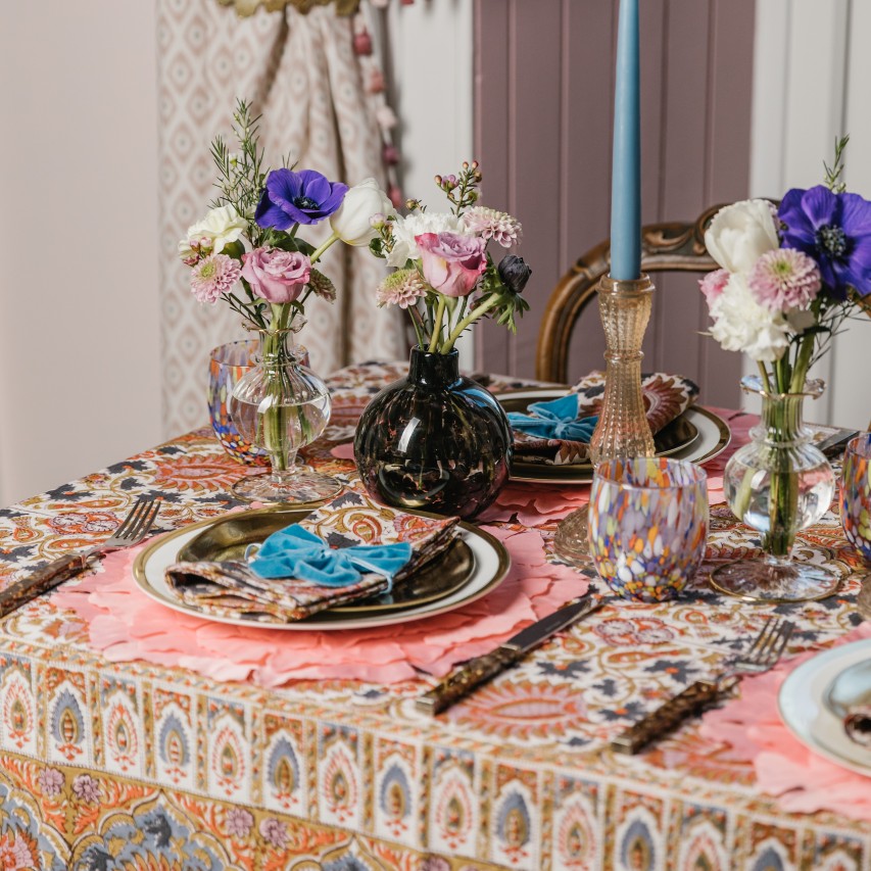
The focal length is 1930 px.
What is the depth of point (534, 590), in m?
1.412
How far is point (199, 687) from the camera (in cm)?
127.9
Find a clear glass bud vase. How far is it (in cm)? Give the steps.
Pixel: (778, 500)
Opposite edges: (774, 600), (782, 394)
Apparent span = √((782 − 774)² + (600 − 394)²) = 206 px
Actual span ≈ 15.0 cm
Depth = focal length × actual span / apparent span = 1930 × 15.0 / 206 = 140.5 cm
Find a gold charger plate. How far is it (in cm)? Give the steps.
Pixel: (332, 618)
Opposite edges: (133, 575), (500, 581)
Apparent span = √((500 − 133)² + (581 − 575)²) = 367 px
Actual span ≈ 26.6 cm
Depth = focal length × actual span / apparent span = 1930 × 26.6 / 367 = 139.9 cm
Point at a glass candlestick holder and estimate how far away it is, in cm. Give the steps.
Pixel: (623, 370)
Opposite edges: (621, 457), (625, 282)
Apparent span = √((625 − 621)² + (457 − 282)²) = 175 px
Actual span ≈ 13.6 cm
Depth = focal length × actual span / apparent span = 1930 × 13.6 / 175 = 150.0 cm
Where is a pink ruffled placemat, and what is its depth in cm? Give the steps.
Pixel: (313, 649)
Opposite edges: (89, 637), (583, 592)
Apparent span = √((583 − 89)² + (637 − 592)²) = 496 px
Actual span ≈ 34.4 cm
Depth = focal length × actual span / apparent span = 1930 × 34.4 / 496 = 133.9 cm
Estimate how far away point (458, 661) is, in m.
1.300
